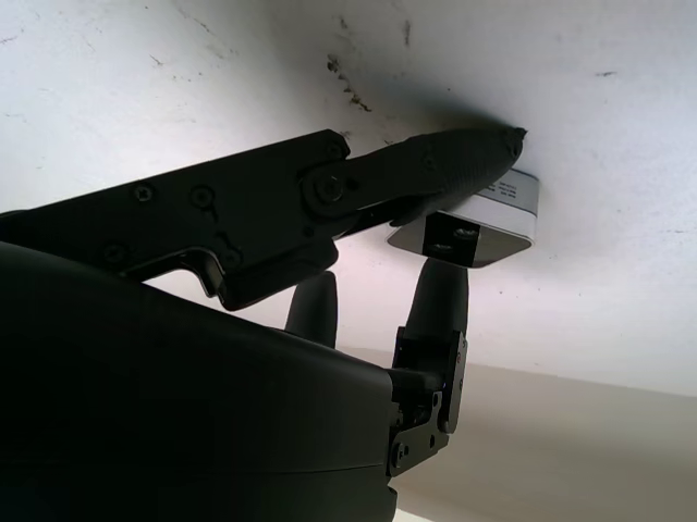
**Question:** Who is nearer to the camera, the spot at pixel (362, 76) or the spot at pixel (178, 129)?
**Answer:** the spot at pixel (362, 76)

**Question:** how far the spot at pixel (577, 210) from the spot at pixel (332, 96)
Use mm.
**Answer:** 93 mm

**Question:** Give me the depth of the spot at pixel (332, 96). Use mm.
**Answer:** 121 mm

